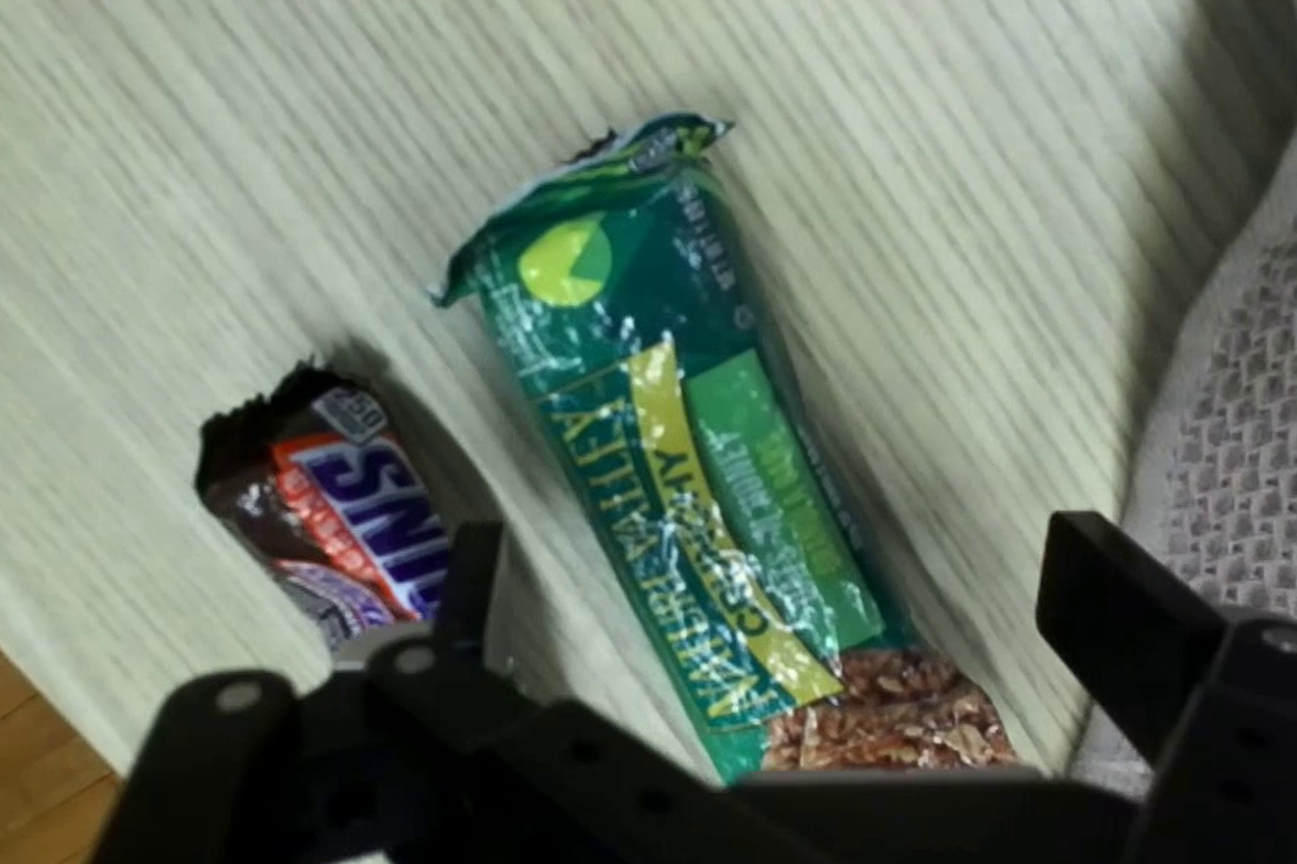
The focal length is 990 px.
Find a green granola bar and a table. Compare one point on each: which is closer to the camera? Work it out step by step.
Green granola bar: pixel (681, 470), depth ≈ 15.6 cm
Table: pixel (117, 278), depth ≈ 17.8 cm
Comparison: 15.6 < 17.8
Closer to the camera: green granola bar
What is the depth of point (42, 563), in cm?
19.6
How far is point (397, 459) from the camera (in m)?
0.170
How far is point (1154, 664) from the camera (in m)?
0.125
